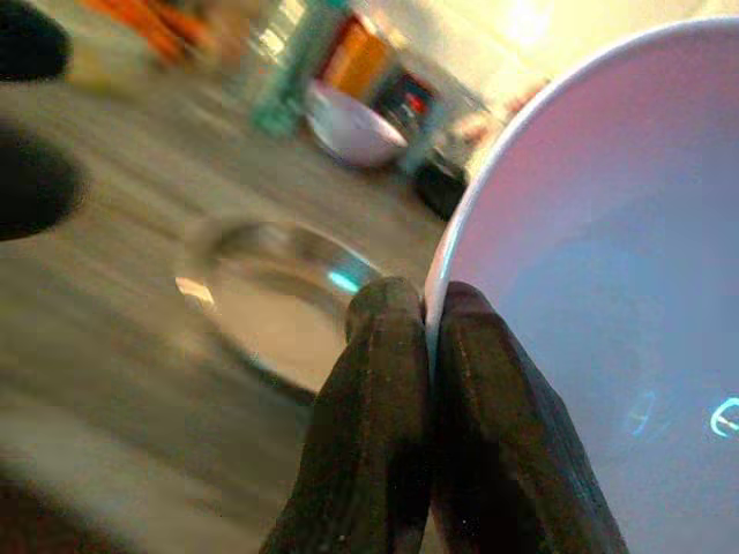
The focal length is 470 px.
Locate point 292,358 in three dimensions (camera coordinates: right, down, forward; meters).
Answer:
(-0.043, 0.049, 0.261)

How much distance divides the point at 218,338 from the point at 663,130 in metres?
0.216

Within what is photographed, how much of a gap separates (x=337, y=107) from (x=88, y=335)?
450 mm

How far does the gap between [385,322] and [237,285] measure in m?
0.232

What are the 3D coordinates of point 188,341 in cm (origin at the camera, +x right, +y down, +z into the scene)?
(-9.2, 3.6, 23.7)

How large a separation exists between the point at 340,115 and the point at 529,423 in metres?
0.571

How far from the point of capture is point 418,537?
2.50 inches

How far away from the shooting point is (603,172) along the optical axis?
0.112m

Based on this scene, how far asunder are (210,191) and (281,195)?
0.084 m

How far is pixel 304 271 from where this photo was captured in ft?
1.108

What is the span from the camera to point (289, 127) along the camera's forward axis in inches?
22.45

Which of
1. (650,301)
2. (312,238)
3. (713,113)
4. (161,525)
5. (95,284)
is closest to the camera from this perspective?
(713,113)

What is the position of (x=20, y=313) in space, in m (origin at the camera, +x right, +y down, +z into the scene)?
(-0.150, 0.018, 0.199)

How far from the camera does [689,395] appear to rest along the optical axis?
13.3 cm

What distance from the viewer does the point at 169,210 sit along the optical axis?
12.42 inches

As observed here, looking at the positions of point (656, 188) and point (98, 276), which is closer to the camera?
point (656, 188)

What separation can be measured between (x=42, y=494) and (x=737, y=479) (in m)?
0.215

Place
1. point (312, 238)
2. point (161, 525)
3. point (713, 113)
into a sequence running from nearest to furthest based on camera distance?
point (713, 113) → point (161, 525) → point (312, 238)

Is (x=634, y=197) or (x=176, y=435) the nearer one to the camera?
(x=634, y=197)

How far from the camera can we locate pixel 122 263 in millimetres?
253

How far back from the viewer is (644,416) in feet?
0.435

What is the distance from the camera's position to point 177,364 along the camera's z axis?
0.730ft

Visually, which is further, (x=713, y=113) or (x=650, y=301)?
(x=650, y=301)
